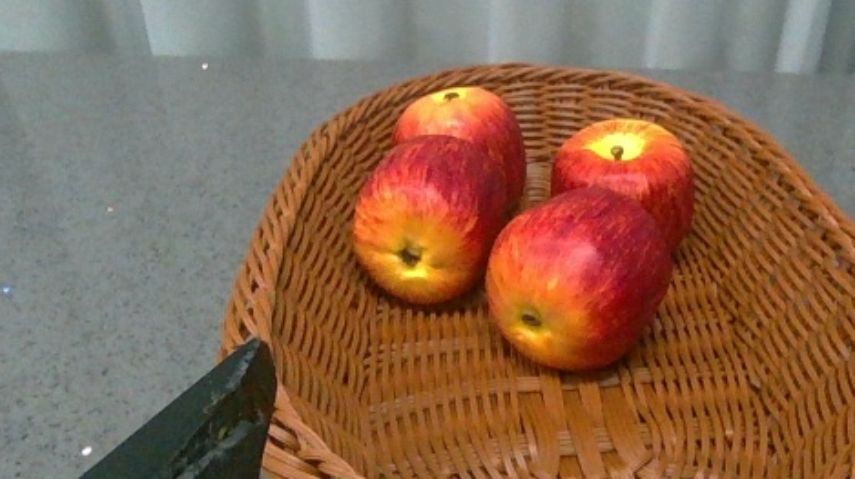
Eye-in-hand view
The apple basket located at (686, 478) lies ahead of the gripper tips, along the gripper axis, by 9.0 cm.
Aligning the claw with the apple basket located at (686, 478) in the gripper's own frame takes 5.5 cm to the right and 13.9 cm down.
